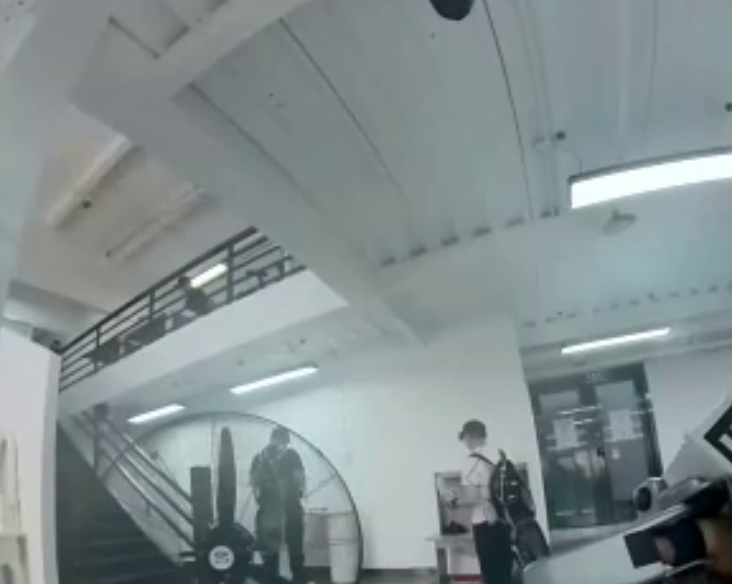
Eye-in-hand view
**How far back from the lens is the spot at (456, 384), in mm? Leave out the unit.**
3080

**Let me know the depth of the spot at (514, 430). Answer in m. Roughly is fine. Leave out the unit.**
2.86

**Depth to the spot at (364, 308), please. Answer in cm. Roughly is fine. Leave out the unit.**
270

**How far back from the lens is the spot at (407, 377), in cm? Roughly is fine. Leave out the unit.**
319

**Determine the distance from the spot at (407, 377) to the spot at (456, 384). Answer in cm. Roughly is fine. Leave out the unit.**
41

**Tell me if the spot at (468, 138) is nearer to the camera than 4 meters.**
yes

